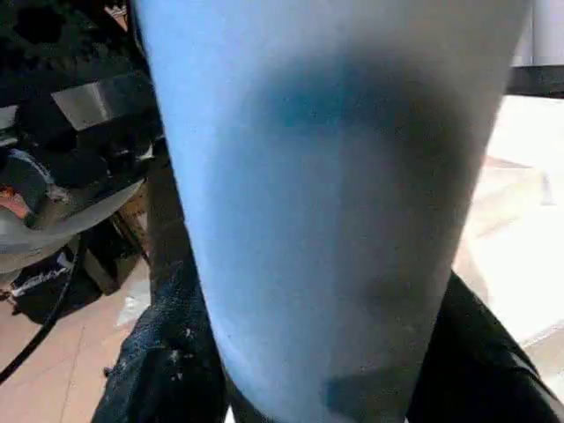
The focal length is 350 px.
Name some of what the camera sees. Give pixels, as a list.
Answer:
- tube [335, 203]

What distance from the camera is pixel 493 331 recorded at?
7.1 cm

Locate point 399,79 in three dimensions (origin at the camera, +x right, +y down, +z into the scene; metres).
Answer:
(0.013, -0.015, 0.039)

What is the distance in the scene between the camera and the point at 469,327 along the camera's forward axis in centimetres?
7.2

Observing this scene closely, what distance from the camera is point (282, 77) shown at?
0.129 feet

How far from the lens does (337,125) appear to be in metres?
0.04

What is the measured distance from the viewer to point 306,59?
38 millimetres

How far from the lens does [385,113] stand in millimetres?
40

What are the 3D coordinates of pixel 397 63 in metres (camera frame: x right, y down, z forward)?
(0.013, -0.017, 0.038)

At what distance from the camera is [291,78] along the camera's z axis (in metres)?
0.04

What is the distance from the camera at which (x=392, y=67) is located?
3.8 centimetres
